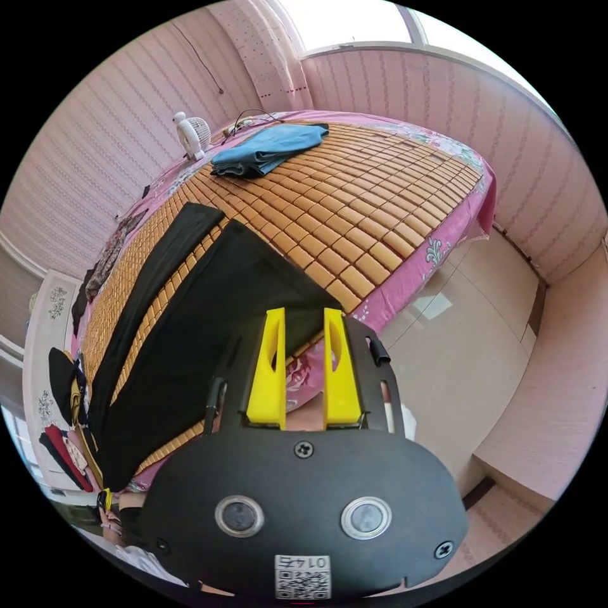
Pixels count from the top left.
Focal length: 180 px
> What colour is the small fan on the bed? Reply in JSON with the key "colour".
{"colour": "white"}
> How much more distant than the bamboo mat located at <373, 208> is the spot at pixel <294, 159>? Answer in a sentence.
My estimate is 0.098 m.
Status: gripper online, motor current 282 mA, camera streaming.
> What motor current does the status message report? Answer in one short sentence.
The motor current is 282 mA.
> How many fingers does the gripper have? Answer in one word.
Two
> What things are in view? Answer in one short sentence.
A bed with a tiled mat, black trousers, a folded blue garment, a small fan and a gripper are in view.
